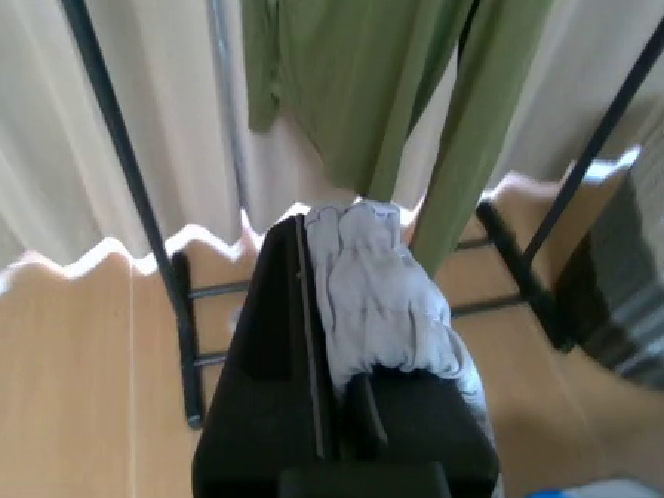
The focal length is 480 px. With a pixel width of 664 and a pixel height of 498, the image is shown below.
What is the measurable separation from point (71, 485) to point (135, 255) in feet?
1.63

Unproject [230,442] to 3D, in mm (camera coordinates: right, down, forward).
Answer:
(-16, 30, 73)

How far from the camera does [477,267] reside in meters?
1.12

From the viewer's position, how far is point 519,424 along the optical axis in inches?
36.13

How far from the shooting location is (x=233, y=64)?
2.469 feet

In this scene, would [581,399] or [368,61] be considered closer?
[368,61]

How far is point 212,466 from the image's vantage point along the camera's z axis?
2.76 inches

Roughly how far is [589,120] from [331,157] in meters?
0.72

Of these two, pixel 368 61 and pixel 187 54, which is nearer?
pixel 368 61

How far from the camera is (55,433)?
0.86 m

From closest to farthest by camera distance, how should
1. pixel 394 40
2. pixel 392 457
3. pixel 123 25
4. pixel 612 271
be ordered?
pixel 392 457
pixel 394 40
pixel 123 25
pixel 612 271

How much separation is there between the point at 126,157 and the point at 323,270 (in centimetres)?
57.6

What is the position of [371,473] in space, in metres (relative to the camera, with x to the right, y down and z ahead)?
(0.005, 0.030, 0.064)

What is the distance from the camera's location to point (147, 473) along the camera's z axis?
0.83 m

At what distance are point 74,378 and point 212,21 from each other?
0.73 metres

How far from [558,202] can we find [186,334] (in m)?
0.75

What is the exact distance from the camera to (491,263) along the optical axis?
1128 mm

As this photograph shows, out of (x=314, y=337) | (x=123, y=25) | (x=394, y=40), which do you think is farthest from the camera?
(x=123, y=25)

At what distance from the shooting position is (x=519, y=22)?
0.37m

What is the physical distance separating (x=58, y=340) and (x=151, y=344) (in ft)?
0.68

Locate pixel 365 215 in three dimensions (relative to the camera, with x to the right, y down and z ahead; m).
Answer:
(0.008, -0.008, 0.119)

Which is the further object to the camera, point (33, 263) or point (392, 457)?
point (33, 263)

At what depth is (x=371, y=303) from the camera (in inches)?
3.72
